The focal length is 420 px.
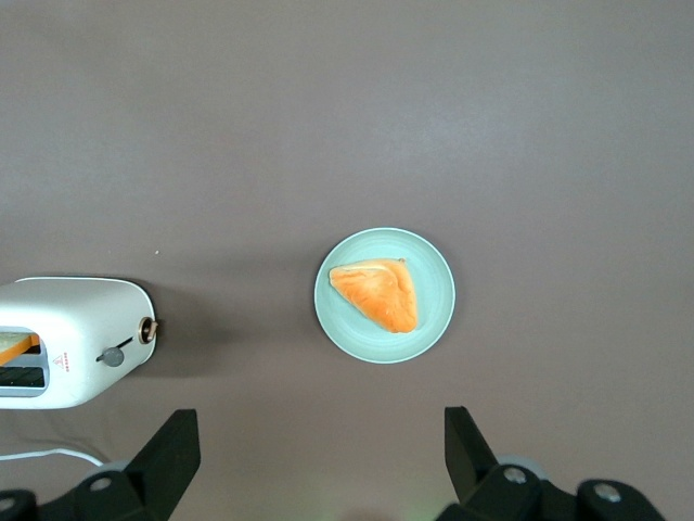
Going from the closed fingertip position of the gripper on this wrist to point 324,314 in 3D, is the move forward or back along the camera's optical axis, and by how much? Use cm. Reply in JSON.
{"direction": "forward", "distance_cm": 45.5}

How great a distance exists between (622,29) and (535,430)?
58.7cm

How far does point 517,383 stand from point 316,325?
1.059 feet

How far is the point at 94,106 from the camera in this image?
1.938 ft

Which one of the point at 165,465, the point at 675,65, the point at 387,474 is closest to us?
the point at 165,465

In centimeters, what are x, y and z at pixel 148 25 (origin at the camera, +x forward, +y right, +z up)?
(57.1, -28.1, 32.5)

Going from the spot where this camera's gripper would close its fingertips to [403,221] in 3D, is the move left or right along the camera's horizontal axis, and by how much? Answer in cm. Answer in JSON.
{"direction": "right", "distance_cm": 8.5}

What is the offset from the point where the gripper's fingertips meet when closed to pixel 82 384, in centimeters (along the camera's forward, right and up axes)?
(33.4, -30.8, -9.3)

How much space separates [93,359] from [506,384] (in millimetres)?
570

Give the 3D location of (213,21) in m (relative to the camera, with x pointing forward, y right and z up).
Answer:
(0.567, -0.190, 0.328)

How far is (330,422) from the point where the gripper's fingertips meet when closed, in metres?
0.55

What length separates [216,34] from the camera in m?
0.57

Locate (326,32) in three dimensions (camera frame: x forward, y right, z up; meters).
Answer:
(0.564, -0.034, 0.311)

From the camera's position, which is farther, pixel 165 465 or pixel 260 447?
pixel 260 447

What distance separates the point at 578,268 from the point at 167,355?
0.64m

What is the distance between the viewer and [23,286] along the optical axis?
57.0cm

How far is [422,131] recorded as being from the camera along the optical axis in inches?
22.90

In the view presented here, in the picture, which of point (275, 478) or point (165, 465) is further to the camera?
point (275, 478)

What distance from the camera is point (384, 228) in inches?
23.56

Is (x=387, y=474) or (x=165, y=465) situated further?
(x=387, y=474)

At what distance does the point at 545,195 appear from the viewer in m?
0.59

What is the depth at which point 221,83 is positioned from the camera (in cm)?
58.0

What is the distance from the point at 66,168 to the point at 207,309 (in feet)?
0.95

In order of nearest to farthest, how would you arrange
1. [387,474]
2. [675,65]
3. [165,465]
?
[165,465], [675,65], [387,474]

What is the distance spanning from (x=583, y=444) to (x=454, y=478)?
2.179ft

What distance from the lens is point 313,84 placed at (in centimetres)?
57.6

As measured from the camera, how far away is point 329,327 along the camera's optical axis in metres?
0.61
